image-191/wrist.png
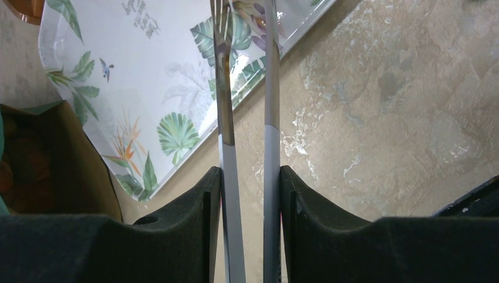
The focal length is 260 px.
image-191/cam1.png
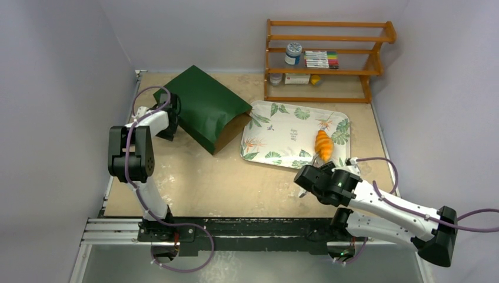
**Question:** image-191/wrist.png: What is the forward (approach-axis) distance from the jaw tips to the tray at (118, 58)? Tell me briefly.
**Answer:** 211 mm more.

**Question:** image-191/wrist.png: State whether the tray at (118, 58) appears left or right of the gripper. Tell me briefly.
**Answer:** Looks like left.

